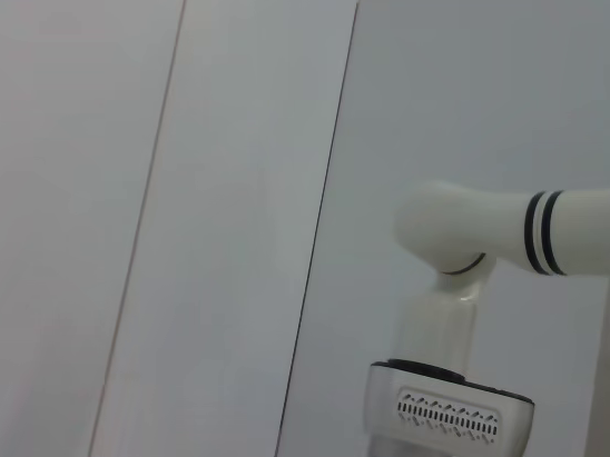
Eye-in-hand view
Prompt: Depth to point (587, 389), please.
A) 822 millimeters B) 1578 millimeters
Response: A) 822 millimeters

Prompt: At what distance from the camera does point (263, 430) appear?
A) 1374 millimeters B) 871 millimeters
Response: B) 871 millimeters

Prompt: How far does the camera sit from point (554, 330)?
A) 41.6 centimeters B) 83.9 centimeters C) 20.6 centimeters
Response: B) 83.9 centimeters

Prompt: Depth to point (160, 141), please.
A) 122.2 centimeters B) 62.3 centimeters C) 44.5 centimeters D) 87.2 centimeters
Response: B) 62.3 centimeters

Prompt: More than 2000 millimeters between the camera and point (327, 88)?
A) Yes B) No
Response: B) No

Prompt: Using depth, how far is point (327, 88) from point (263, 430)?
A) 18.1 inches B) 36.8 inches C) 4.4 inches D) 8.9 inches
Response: A) 18.1 inches

